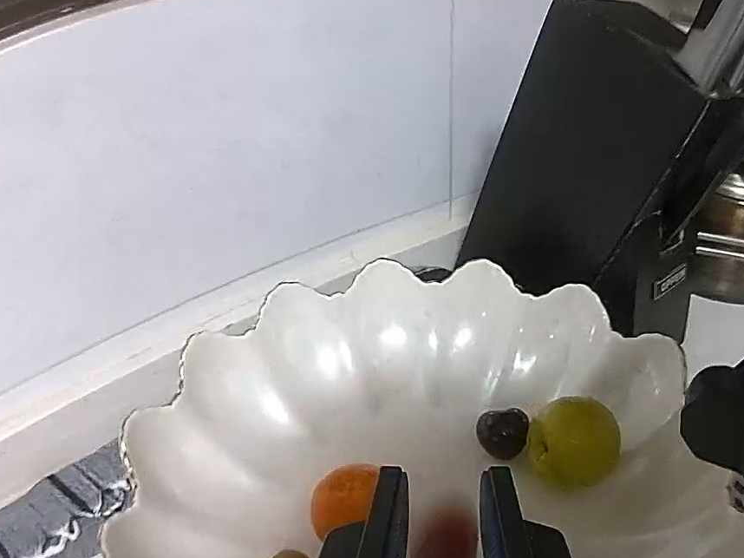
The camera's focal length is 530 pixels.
(1) A tool is carried from the orange fruit at pixel (341, 498) straight over to the green fruit at pixel (571, 443). Does it head right or left in the picture?
Solution: right
(2) With pixel columns counted from the left edge, is the green fruit at pixel (571, 443)'s column minus the centre column negative or positive?
Solution: positive
